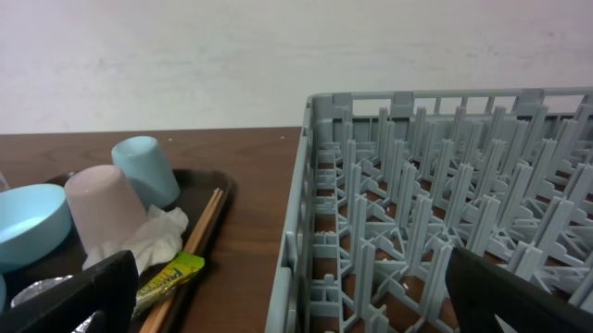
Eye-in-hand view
[request] If the photo were read like a map with north at the top, which of the light-blue cup at (139,156) or the pale pink cup at (107,211) would be further south?
[reply] the pale pink cup
[request] If this photo were printed as a transparency, would the black tray at (60,264) appear on the left or right when viewed face-down?
[reply] right
[request] To tow the light-blue bowl at (21,218) toward the nearer side edge of the picture, do you pull it left?
[reply] yes
[request] Which side of the light-blue bowl at (21,218) do I nudge, right or left, so it ends up farther from the middle of the image?
[reply] right
